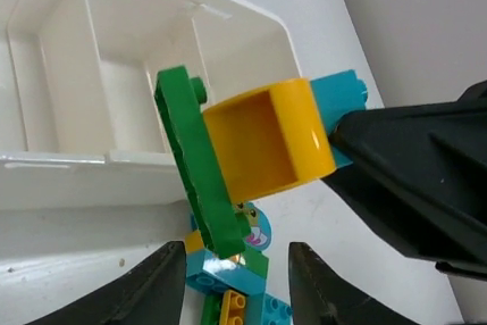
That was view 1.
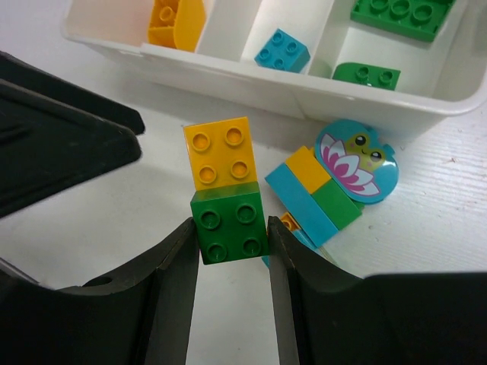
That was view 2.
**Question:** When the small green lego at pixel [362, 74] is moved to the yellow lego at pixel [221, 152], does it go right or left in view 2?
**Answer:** Left

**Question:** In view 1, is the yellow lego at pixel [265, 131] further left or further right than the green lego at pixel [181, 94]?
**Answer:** Right

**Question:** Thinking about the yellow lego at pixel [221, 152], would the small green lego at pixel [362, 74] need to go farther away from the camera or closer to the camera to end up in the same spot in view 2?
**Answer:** Closer

